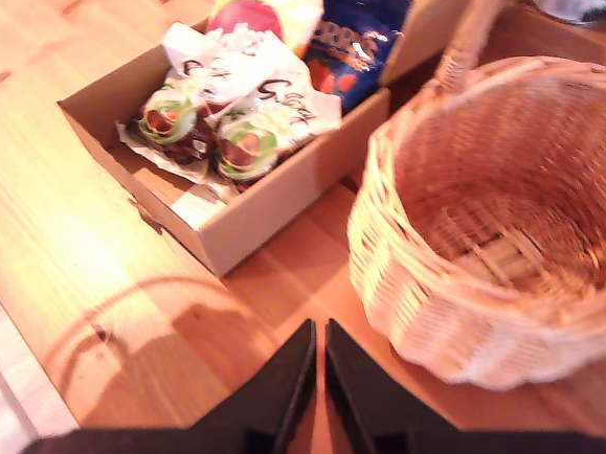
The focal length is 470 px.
1. Would you say the spot at (144, 129) sits under 20 cm away from the camera?
No.
2. distance camera the spot at (577, 339)
(Unit: cm)
22.2 cm.
3. Compute the depth of the spot at (18, 118) in camera coordinates. (Unit: cm)
50.9 cm.
4. How much more depth does the spot at (59, 125) have than the spot at (481, 245) in cm?
13.2 cm.
5. The spot at (15, 418) is it farther from camera than the spot at (343, 7)?
No.
6. How distant is the spot at (15, 418) from the spot at (59, 125) in cm?
29.8 cm.
